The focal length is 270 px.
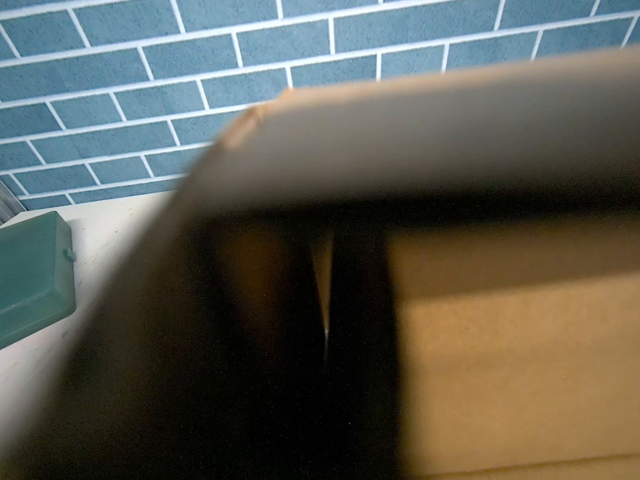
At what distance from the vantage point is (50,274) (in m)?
0.25

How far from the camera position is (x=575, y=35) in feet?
1.29

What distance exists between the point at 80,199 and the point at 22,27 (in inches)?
8.84

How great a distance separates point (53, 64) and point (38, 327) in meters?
0.34

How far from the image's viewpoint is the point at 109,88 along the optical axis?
1.292ft

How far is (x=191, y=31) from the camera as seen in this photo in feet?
1.20

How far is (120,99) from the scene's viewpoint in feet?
1.32

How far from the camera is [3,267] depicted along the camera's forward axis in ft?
0.87

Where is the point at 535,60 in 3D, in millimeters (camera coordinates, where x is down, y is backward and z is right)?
(-238, -406, 308)

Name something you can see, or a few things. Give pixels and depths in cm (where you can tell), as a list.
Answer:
- green case (17,283): 24.3 cm
- card (529,353)

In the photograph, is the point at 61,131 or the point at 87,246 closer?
the point at 87,246

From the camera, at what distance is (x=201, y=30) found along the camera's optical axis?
0.37 meters

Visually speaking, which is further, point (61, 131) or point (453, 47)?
point (61, 131)

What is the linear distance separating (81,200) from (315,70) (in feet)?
1.46

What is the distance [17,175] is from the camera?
0.45m

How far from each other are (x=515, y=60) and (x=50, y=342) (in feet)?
2.05

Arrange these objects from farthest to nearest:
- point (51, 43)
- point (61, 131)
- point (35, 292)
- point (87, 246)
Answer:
point (61, 131) → point (51, 43) → point (87, 246) → point (35, 292)

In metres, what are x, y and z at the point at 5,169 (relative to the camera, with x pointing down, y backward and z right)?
(-0.107, -0.443, -0.507)
